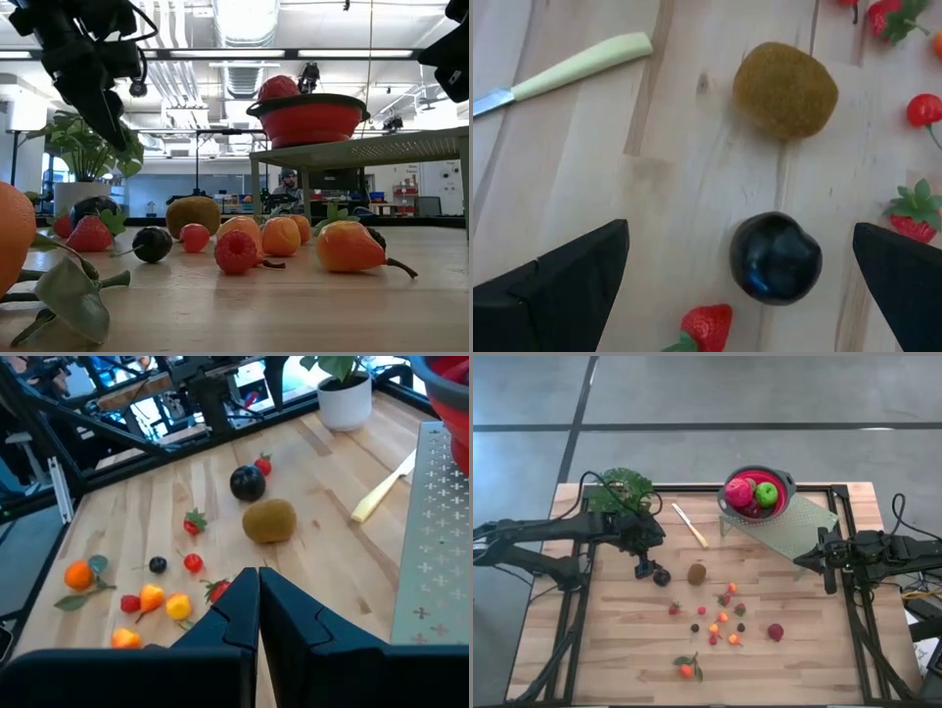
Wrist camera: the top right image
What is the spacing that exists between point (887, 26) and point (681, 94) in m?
0.171

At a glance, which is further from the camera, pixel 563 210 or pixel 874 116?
pixel 874 116

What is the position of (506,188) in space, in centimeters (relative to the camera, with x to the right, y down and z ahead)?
(-14.4, 0.9, 22.7)

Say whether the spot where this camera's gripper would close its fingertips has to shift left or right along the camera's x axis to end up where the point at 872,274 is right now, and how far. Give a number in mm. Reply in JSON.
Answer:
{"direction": "right", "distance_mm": 38}

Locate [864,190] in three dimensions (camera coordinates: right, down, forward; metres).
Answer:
(0.121, 0.011, 0.240)

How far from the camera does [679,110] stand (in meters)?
0.244

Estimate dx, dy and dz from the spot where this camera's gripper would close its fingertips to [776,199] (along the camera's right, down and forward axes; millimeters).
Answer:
(39, -3, 126)

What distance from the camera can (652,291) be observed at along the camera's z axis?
0.219 metres

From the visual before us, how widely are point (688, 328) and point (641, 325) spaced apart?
1.54 inches

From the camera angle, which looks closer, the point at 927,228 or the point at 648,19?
the point at 927,228

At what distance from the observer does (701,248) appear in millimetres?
226

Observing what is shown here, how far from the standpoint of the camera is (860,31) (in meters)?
0.265

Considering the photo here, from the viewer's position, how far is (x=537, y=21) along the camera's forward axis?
25.2 cm

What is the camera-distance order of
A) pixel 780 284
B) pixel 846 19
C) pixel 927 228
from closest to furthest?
pixel 780 284 < pixel 927 228 < pixel 846 19

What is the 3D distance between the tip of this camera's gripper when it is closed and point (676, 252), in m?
0.125

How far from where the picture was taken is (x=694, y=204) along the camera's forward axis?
0.232 meters

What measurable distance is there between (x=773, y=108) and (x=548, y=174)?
0.165 metres

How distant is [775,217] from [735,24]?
165mm

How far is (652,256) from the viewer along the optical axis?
22.3 centimetres

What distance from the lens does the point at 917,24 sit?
0.885 ft

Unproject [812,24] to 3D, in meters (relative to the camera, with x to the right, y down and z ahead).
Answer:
(0.089, -0.127, 0.264)

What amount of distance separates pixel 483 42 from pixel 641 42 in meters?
0.123

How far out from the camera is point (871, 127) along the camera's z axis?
250 millimetres

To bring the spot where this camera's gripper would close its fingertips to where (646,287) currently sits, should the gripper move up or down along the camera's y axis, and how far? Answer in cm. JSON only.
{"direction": "down", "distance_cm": 5.8}

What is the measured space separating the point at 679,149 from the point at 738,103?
0.183 feet

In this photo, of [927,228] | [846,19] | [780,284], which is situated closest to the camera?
[780,284]

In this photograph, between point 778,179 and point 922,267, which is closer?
point 922,267
